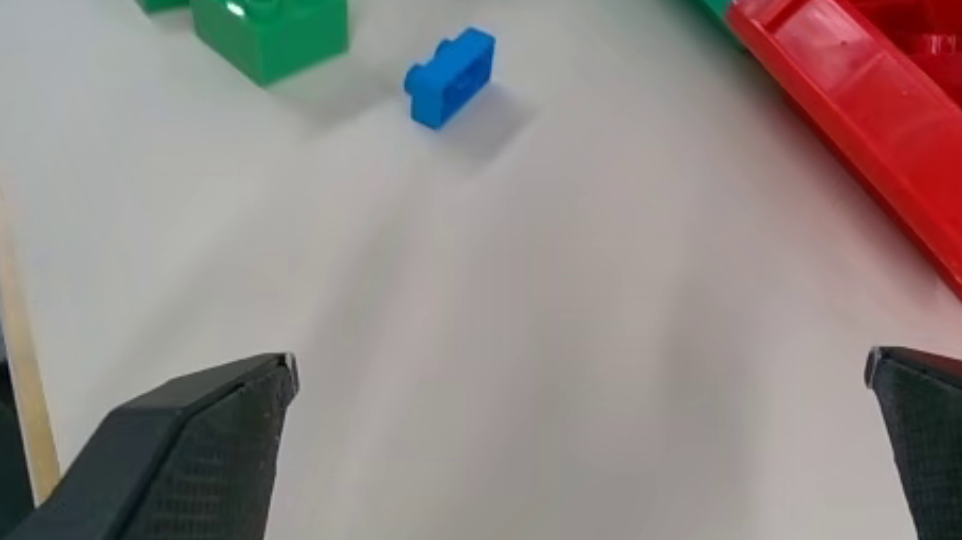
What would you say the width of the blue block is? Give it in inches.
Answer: 0.6
